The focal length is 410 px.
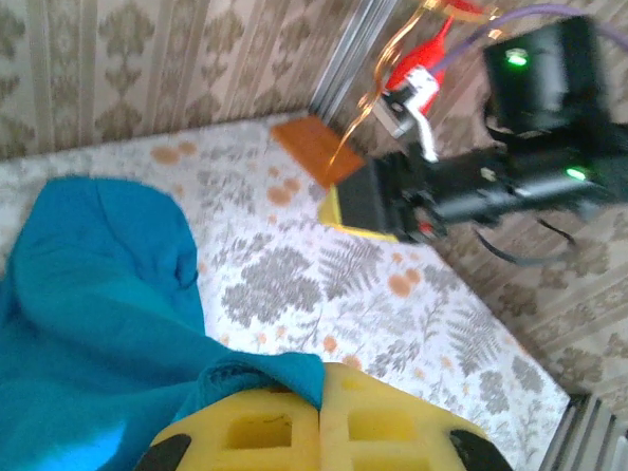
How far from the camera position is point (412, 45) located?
2.166 feet

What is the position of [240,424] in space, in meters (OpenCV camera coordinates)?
(-0.013, 0.033, 0.071)

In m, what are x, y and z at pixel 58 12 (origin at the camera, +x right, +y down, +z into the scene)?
(-0.264, -0.231, 0.421)

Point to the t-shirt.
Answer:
[87,299]

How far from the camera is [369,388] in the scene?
79 mm

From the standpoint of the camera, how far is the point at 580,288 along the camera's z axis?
0.65 metres

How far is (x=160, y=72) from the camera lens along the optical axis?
56.0 centimetres

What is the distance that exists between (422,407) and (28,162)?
58.4 cm

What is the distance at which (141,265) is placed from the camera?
0.46 meters

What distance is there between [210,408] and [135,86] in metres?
0.58

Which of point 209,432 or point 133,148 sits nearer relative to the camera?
point 209,432

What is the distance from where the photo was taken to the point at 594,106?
0.25m

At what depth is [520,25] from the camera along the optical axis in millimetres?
593

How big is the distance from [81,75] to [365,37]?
0.48m

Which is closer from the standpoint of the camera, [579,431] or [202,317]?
[202,317]

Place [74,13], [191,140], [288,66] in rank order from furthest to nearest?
[288,66]
[191,140]
[74,13]

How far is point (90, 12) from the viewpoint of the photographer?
1.447ft

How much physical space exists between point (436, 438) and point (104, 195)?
49.9 cm
